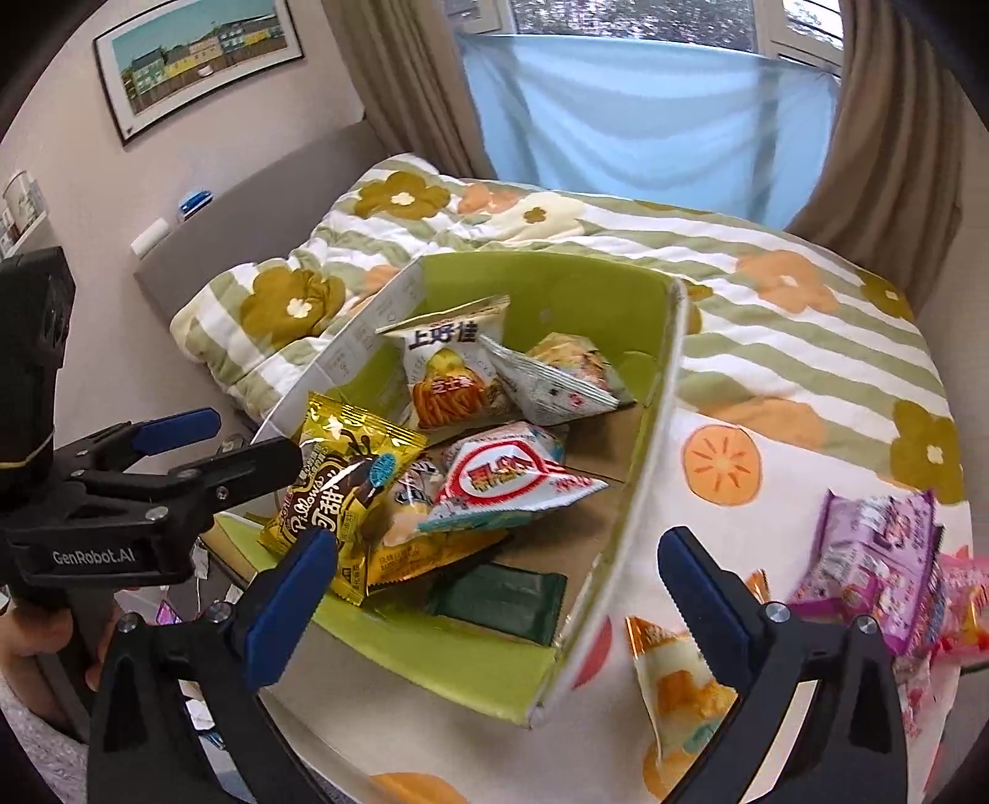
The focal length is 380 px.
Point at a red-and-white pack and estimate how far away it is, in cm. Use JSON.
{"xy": [501, 477], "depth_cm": 22.7}
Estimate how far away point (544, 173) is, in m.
1.282
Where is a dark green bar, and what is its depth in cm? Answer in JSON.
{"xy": [501, 600], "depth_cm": 24.6}
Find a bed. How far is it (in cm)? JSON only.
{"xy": [804, 322], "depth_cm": 58.7}
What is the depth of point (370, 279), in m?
0.858
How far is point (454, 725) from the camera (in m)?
0.202
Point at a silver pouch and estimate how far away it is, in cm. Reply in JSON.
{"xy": [551, 378], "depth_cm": 26.5}
